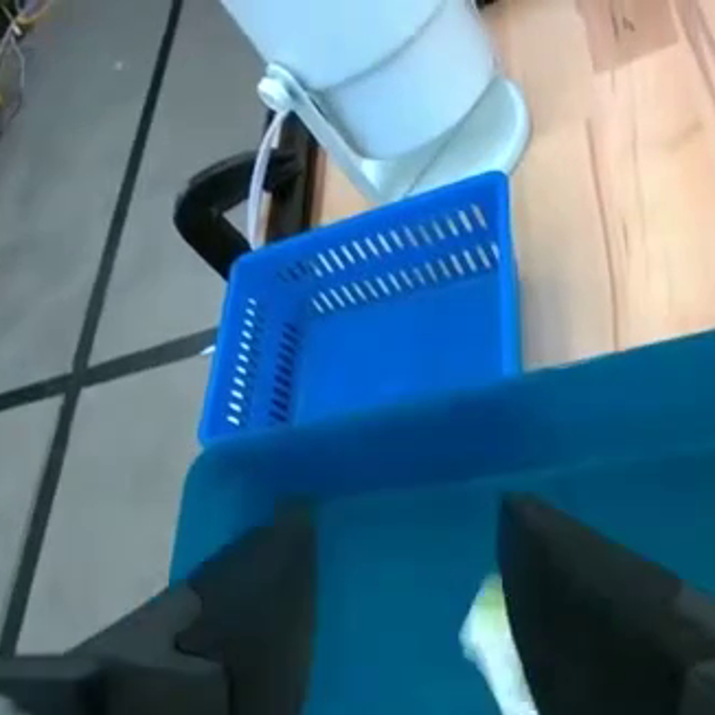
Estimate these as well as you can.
If we want the gripper farther from the teal bin at column 698, row 472, do we nudge it right or left? Answer in JSON. Answer: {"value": "left"}
Would the fingertips undershoot the level of the white jug at column 378, row 66 were the gripper moved 10 centimetres forward along its axis? Answer in JSON. Answer: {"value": true}
Toward the white jug at column 378, row 66: must the teal bin at column 698, row 472 shift left or right in the frame? Answer in JSON. Answer: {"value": "left"}
Should the teal bin at column 698, row 472 go down or up in the frame in order to reach the white jug at column 378, row 66? Answer in JSON. Answer: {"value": "up"}
Does pushing the gripper 8 centimetres ahead make its fingertips overshoot the teal bin at column 698, row 472? Answer in JSON. Answer: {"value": false}
